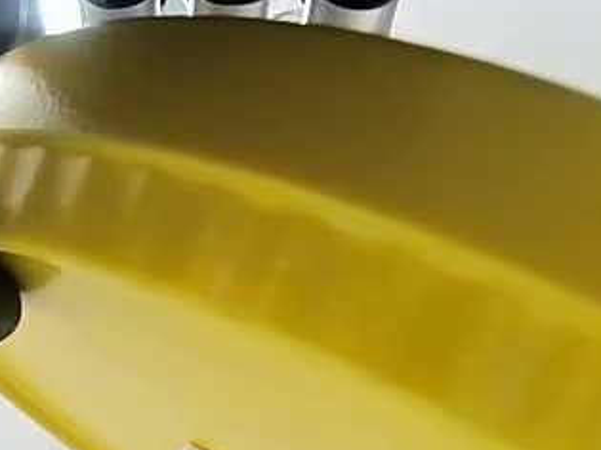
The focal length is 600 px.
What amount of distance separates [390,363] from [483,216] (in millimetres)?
18

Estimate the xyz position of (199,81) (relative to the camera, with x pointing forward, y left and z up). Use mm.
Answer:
(77, 13, 19)

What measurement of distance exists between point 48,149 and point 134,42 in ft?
0.066

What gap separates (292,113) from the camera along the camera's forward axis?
0.238 feet

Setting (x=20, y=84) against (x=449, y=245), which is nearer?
(x=449, y=245)

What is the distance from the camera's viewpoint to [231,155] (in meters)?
0.072

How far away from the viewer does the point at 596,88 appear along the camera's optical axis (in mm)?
521

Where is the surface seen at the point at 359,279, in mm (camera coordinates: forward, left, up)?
(70, -6, -6)

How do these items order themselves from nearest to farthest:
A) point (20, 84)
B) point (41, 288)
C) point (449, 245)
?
1. point (449, 245)
2. point (20, 84)
3. point (41, 288)

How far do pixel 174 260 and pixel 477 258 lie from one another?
34mm

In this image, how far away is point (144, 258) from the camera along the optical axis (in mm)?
74

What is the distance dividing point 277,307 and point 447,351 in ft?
0.058

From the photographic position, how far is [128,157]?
7.4 cm

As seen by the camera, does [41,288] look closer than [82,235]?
No

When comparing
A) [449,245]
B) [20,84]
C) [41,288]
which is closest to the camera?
[449,245]

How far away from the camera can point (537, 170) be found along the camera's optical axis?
0.069m

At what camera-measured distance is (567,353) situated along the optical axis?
66 millimetres

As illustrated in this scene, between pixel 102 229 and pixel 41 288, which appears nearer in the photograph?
pixel 102 229

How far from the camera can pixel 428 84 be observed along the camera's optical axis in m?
0.073

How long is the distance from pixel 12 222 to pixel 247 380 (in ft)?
0.175

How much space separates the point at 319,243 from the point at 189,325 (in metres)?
0.039

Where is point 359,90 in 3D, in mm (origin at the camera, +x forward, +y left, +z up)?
(73, -7, 16)

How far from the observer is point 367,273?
6.9cm
